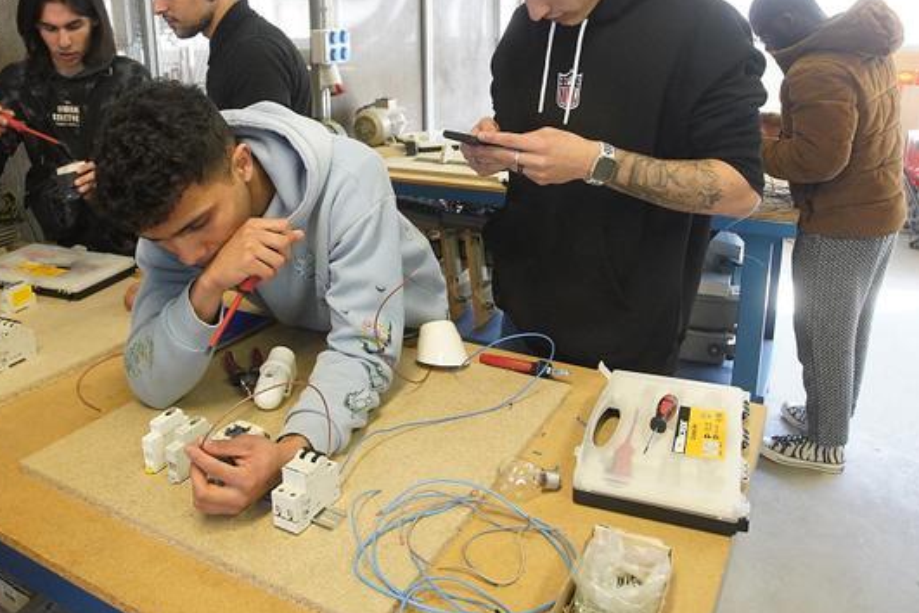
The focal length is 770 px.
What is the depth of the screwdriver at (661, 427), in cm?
105.2
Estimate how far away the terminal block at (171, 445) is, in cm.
102.4
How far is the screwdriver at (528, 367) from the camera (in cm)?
129.0
